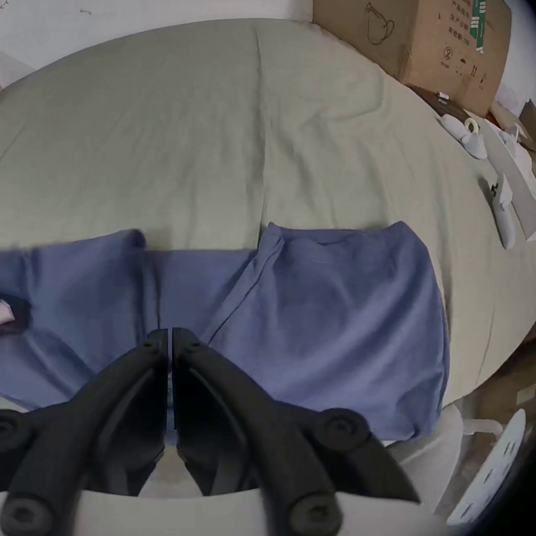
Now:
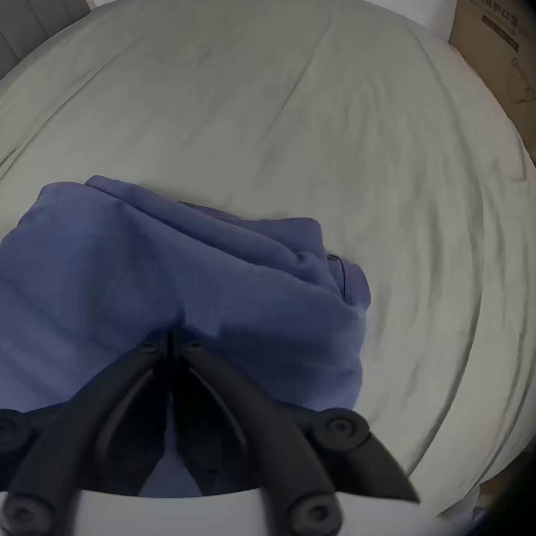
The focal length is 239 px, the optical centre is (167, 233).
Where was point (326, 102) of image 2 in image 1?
[122, 148]
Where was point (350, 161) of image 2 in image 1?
[126, 185]
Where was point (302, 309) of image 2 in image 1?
[69, 278]
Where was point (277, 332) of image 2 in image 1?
[60, 292]
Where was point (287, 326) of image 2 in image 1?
[64, 288]
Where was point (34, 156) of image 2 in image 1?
out of view
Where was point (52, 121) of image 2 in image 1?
out of view
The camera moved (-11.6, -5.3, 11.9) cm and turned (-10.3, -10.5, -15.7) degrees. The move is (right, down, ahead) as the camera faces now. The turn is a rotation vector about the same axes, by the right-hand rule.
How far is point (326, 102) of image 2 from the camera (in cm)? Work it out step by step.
Same point in image 1: (122, 148)
Lens distortion: too large to triangulate
Depth by eye ≈ 17.2 cm
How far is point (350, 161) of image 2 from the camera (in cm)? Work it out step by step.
Same point in image 1: (126, 185)
Lens distortion: too large to triangulate
Depth by eye ≈ 14.3 cm
